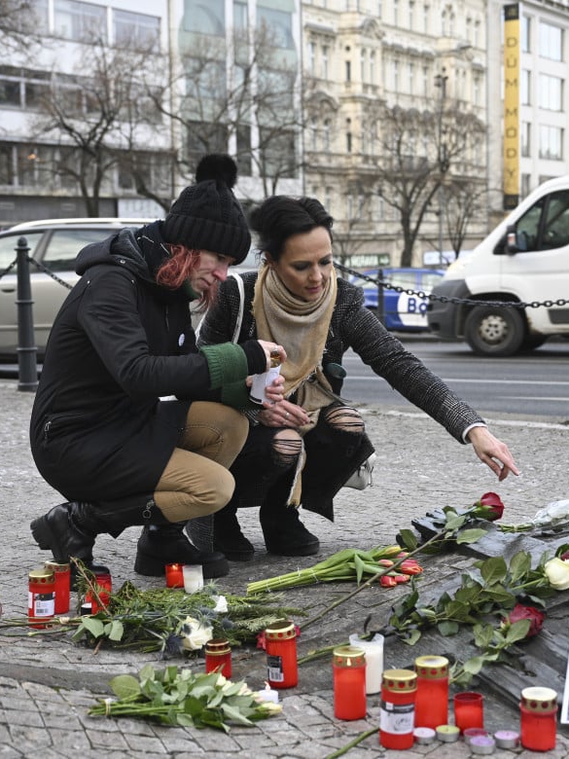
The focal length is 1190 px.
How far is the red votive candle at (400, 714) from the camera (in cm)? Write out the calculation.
Edge pixels: (400, 668), (396, 750)
True size ≈ 20.3 cm
Apparent size = √((400 − 396)² + (750 − 668)²) = 82 px
Distance = focal length × true size / apparent size = 1190 × 20.3 / 82 = 294.6 cm
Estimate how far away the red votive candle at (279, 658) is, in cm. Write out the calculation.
Edge pixels: (281, 620), (281, 689)
True size ≈ 19.7 cm
Apparent size = 689 − 620 = 69 px
Distance = focal length × true size / apparent size = 1190 × 19.7 / 69 = 339.8 cm
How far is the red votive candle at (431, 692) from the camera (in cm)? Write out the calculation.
Edge pixels: (432, 655), (432, 728)
True size ≈ 19.0 cm
Apparent size = 728 − 655 = 73 px
Distance = focal length × true size / apparent size = 1190 × 19.0 / 73 = 309.7 cm
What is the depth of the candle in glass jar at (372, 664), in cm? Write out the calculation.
Edge pixels: (374, 634), (374, 694)
True size ≈ 17.1 cm
Apparent size = 694 − 634 = 60 px
Distance = focal length × true size / apparent size = 1190 × 17.1 / 60 = 339.1 cm
